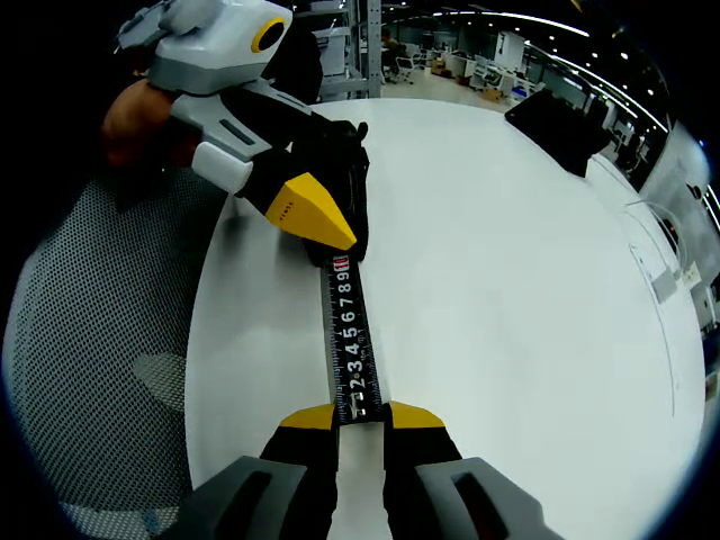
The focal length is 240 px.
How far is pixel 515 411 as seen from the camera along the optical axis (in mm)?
114

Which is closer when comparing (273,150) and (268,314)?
(273,150)

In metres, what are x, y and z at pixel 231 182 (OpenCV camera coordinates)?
(-0.064, -0.050, 0.097)

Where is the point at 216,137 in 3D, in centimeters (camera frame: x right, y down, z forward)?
(-7.0, -7.1, 8.2)

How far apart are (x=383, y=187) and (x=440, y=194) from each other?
5.4 centimetres

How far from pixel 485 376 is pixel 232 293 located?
0.605ft

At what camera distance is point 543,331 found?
0.137 meters

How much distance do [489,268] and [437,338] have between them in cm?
7.2

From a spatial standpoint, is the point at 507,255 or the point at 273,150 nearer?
the point at 273,150

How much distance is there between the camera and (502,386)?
0.123 meters

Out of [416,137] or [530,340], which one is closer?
[530,340]

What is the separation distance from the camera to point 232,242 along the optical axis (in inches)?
7.29

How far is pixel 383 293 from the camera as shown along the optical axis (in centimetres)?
15.7

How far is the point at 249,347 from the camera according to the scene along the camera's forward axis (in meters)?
0.141

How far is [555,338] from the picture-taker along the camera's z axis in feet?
0.439

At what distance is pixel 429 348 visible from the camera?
13.8 cm

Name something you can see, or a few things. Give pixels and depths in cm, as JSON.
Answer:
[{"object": "blade", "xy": [349, 339], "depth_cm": 12.5}, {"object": "case", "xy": [338, 169], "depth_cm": 15.2}]

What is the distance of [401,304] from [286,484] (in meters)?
0.124
